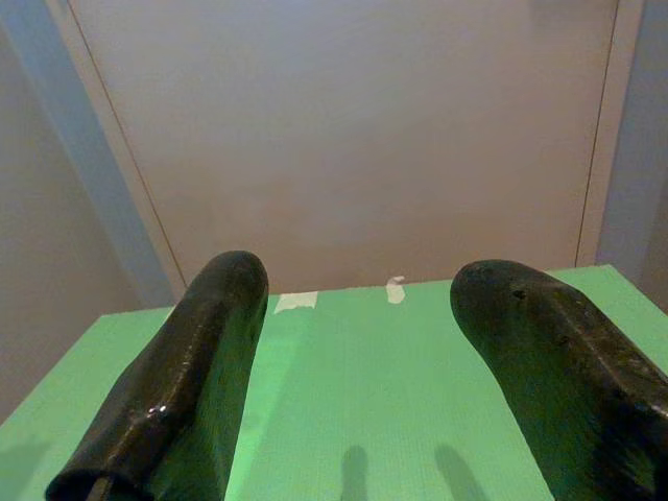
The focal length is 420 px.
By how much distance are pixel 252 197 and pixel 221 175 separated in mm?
71

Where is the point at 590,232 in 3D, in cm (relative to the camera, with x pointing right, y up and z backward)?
(49.0, 2.4, -79.5)

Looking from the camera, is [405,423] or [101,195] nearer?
[405,423]

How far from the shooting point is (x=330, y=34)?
681mm

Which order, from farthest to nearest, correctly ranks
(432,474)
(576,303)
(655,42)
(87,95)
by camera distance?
(87,95) > (655,42) > (432,474) > (576,303)

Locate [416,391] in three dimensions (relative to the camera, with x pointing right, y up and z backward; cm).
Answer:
(6.6, -11.2, -32.2)

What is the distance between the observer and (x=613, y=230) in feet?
2.596

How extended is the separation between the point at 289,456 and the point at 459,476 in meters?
0.111

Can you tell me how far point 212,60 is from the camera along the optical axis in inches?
28.30

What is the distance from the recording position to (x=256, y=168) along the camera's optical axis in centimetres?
80.6

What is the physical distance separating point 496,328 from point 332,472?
22.9 centimetres

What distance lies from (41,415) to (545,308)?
1.422 ft

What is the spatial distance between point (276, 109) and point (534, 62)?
431mm

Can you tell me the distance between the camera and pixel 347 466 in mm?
274

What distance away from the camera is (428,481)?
0.843ft

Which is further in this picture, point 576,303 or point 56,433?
point 56,433

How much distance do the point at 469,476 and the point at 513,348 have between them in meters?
0.219

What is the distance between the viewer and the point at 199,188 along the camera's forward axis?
0.840m

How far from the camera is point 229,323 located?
2.84 inches

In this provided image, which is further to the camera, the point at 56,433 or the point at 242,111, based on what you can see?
the point at 242,111

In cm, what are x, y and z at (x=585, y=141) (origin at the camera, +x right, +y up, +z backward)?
(43.6, 17.7, -72.1)

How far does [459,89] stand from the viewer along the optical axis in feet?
2.297

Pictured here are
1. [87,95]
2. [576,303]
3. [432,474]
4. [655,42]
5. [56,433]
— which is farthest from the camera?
[87,95]
